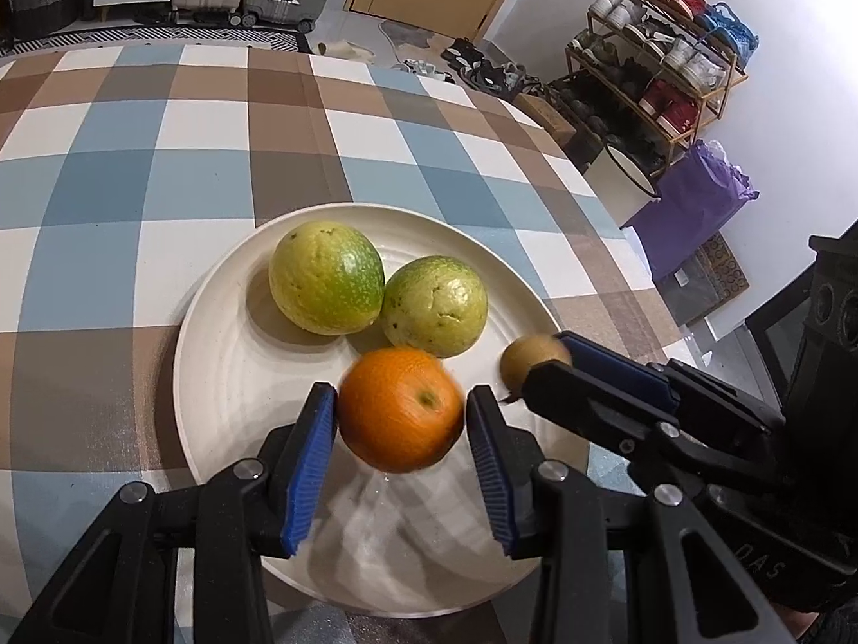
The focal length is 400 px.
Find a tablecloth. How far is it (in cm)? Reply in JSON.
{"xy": [93, 179], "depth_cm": 18.3}
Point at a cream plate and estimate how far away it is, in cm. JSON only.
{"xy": [222, 378], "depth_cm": 15.2}
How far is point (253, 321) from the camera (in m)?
0.17
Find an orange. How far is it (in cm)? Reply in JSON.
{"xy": [400, 407], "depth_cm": 11.0}
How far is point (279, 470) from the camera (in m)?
0.08
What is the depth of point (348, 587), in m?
0.12
